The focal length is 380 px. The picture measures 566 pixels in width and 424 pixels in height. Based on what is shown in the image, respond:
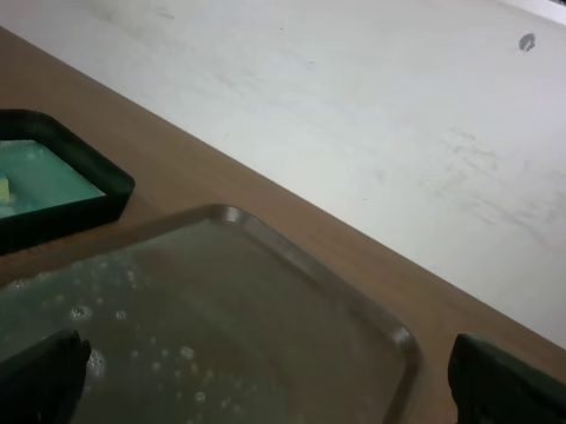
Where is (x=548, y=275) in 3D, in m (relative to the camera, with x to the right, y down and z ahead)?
(0.379, 0.090, 0.559)

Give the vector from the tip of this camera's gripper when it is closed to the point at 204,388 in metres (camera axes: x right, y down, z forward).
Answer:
(-0.053, 0.095, 0.183)

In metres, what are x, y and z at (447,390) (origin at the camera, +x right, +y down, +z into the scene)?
(0.166, 0.180, 0.392)

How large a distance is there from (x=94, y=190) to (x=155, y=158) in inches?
6.34

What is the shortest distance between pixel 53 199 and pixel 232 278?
0.202m

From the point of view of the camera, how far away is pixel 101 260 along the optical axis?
0.343 m

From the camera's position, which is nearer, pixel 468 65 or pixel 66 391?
pixel 66 391

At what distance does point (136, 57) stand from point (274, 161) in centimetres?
33.8

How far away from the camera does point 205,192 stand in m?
0.542

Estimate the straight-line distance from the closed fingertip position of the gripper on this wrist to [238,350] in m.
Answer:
0.243

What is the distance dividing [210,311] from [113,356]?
3.81 inches

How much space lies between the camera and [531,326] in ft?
1.925

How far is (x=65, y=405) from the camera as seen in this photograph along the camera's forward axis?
0.277 feet

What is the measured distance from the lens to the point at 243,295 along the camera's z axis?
38.6 cm

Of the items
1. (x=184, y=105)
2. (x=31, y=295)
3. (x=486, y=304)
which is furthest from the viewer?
(x=184, y=105)

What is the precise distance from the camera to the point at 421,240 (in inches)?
24.11

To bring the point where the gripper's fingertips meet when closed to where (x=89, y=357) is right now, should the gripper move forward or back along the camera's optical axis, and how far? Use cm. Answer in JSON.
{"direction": "forward", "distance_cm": 16.5}

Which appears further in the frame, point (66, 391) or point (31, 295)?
point (31, 295)

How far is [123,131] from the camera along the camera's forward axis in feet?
1.986

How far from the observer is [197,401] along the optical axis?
0.267m

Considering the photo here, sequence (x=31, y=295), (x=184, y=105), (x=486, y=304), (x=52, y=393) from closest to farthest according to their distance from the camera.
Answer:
(x=52, y=393) < (x=31, y=295) < (x=486, y=304) < (x=184, y=105)

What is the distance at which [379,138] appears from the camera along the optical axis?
23.34 inches

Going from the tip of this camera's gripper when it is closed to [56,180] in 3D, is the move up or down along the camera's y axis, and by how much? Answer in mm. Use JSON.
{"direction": "up", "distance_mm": 69}

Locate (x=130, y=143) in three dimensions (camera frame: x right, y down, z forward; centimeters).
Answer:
(-23.6, -10.7, 57.9)

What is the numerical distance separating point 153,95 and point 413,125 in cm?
47.3

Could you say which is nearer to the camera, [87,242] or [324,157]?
[87,242]

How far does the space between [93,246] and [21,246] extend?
5.9 cm
